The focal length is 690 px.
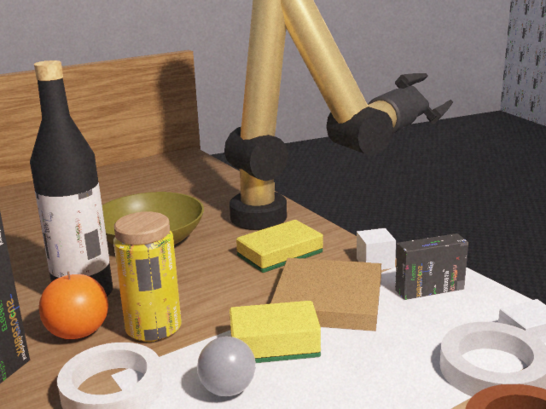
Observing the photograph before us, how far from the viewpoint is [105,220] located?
1053mm

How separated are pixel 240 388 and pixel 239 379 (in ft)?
0.043

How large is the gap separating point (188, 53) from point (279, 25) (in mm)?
454

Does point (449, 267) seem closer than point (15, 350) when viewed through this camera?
No

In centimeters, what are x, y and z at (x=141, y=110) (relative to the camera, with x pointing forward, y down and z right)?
(138.4, -19.0, -26.5)

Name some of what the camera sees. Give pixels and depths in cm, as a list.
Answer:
- box (333,290): 84.1 cm
- bottle (67,187): 81.4 cm

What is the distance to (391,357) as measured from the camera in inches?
29.53

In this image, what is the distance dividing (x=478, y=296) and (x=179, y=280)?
391mm

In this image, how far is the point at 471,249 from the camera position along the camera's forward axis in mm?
2831

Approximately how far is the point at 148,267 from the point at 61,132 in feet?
0.645

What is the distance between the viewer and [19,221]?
112.9 cm

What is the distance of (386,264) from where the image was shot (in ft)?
3.068

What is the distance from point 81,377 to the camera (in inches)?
28.55

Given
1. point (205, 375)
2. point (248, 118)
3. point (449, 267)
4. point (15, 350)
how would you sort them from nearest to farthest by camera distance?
1. point (205, 375)
2. point (15, 350)
3. point (449, 267)
4. point (248, 118)

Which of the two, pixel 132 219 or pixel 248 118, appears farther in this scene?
pixel 248 118

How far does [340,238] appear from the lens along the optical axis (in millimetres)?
1034

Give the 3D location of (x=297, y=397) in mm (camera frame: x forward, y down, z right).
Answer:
(693, 195, 25)

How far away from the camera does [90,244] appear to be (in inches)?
33.55
